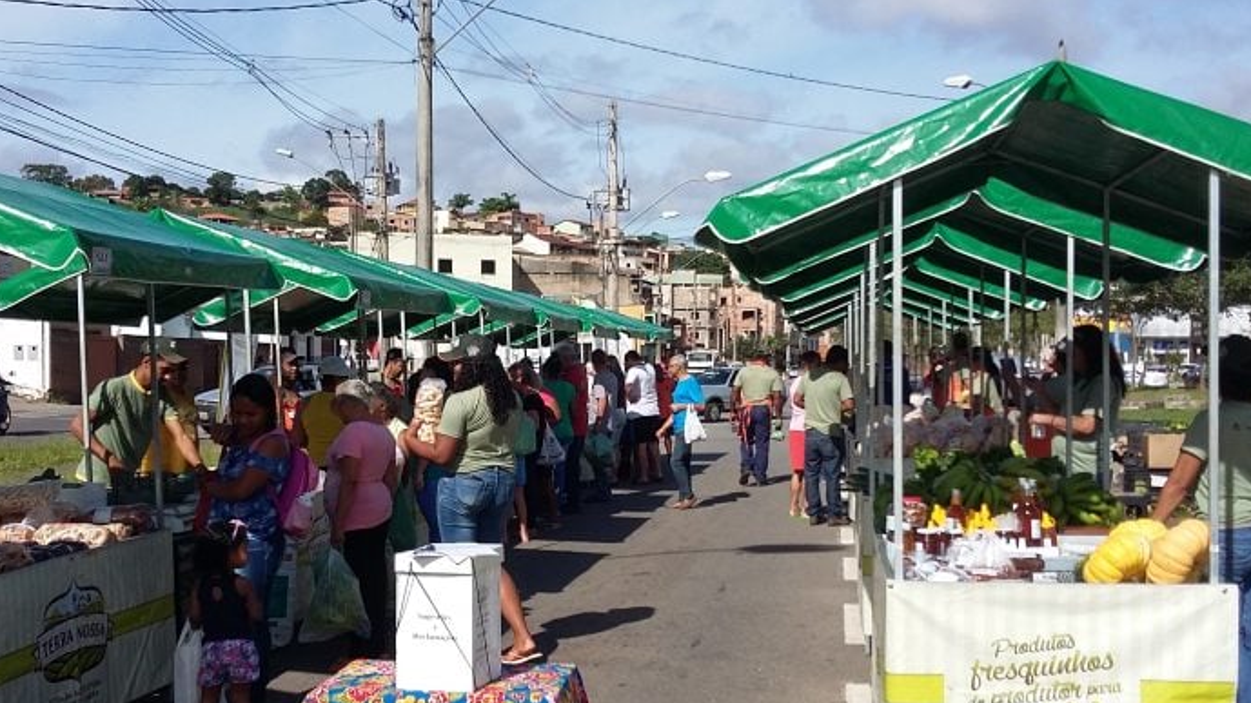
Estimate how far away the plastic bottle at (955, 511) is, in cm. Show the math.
Edges: (955, 488), (956, 535)
Real span: about 24.0 cm
Span in the image = sqrt((956 - 955)^2 + (535 - 488)^2) = 47 px
Focal length: about 1440 px
Depth = focal length * real span / span in the image = 1440 * 24.0 / 47 = 735.3 cm
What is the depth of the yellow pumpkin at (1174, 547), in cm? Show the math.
Edges: (1181, 520), (1180, 584)
Real span: about 24.8 cm
Span in the image = sqrt((1181 - 1180)^2 + (584 - 520)^2) = 64 px
Depth = focal length * real span / span in the image = 1440 * 24.8 / 64 = 558.0 cm
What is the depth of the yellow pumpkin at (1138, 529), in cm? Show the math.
Edges: (1114, 526), (1165, 532)
Real span: about 20.5 cm
Span in the image = sqrt((1165 - 1114)^2 + (532 - 526)^2) = 51 px
Depth = focal length * real span / span in the image = 1440 * 20.5 / 51 = 578.8 cm
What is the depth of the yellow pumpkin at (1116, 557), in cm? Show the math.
Edges: (1084, 560), (1148, 559)
Real span: about 25.0 cm
Span in the image = sqrt((1148 - 1084)^2 + (560 - 559)^2) = 64 px
Depth = focal length * real span / span in the image = 1440 * 25.0 / 64 = 562.5 cm
